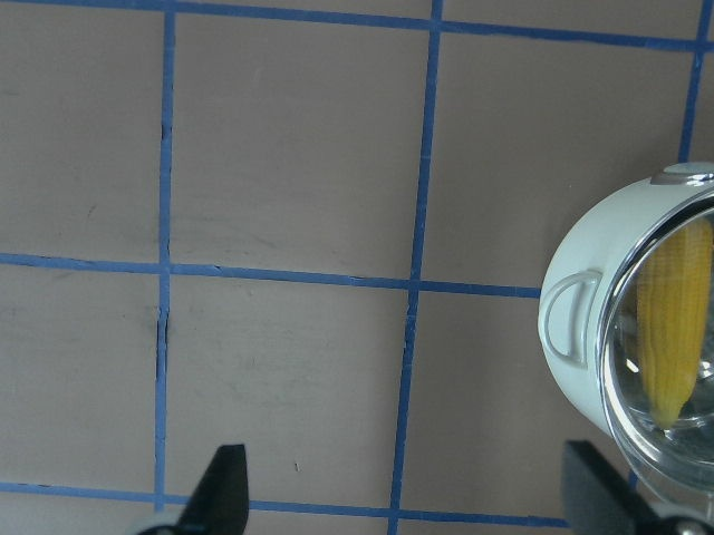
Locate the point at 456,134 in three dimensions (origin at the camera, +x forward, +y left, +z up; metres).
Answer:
(0.478, -0.088, 0.123)

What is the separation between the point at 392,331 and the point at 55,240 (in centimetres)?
33.3

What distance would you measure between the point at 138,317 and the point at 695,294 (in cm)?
48.7

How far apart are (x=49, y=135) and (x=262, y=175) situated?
0.200 m

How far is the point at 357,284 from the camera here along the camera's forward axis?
1.627ft

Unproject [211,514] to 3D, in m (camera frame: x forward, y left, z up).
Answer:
(0.113, 0.033, -0.054)

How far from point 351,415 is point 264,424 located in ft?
0.286

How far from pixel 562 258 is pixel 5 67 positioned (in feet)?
1.741

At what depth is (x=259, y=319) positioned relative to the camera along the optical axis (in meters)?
0.500

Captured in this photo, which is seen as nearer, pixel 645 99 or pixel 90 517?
pixel 645 99

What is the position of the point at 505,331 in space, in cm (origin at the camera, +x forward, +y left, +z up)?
(50.2, -14.0, -6.3)

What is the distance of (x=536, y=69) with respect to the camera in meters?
0.471

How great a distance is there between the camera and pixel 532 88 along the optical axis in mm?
473

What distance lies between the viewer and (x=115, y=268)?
49.4 cm

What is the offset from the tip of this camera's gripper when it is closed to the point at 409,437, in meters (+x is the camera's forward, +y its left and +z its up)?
(0.356, -0.036, -0.113)

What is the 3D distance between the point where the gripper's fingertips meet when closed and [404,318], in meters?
0.341

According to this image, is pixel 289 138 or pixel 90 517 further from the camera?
pixel 90 517

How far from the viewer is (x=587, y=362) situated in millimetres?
376

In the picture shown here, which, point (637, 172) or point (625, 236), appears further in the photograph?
point (637, 172)

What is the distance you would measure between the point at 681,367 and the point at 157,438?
1.585 ft

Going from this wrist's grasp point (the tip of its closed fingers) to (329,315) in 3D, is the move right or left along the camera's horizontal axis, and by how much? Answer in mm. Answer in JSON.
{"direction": "left", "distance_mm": 43}

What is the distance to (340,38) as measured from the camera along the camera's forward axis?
0.467 m

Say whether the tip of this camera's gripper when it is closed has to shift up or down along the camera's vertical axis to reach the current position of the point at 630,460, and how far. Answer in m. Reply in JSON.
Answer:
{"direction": "down", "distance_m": 0.088}

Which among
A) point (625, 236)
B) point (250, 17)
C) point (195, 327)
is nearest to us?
point (625, 236)

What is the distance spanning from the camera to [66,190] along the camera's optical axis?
0.484 meters

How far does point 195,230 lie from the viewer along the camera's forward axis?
1.604 ft

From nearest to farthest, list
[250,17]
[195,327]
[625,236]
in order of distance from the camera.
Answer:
[625,236] < [250,17] < [195,327]
